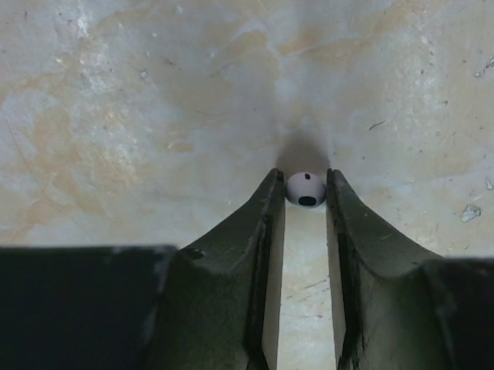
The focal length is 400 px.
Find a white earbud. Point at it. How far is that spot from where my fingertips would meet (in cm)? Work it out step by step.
Where the fingertips would meet: at (307, 180), depth ≈ 14.9 cm
White earbud: at (304, 189), depth ≈ 14.4 cm
Forward = object depth − fingertip depth = 14.4 − 14.9 = -0.5 cm
Right of the fingertips ≈ -0.1 cm
Down from the fingertips ≈ 0.3 cm
Distance = √(forward² + right² + down²) = √((-0.5)² + (-0.1)² + 0.3²) = 0.6 cm
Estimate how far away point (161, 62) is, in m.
0.13
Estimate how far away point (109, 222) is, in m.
0.15
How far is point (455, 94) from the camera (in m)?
0.14
